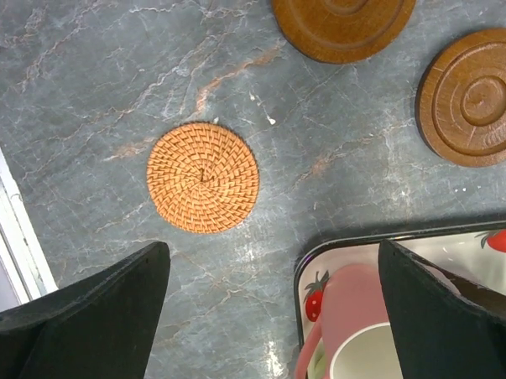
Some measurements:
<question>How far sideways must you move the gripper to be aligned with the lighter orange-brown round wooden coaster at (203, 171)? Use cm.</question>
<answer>About 6.0 cm left.</answer>
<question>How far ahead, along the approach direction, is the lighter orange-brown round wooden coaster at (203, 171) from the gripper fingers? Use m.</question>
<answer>0.138 m in the pointing direction.</answer>
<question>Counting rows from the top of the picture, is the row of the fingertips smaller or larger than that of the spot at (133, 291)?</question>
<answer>The row number is smaller for the fingertips.</answer>
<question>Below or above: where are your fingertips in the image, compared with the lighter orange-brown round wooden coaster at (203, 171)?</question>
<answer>The fingertips appear below the lighter orange-brown round wooden coaster at (203, 171) in the image.</answer>
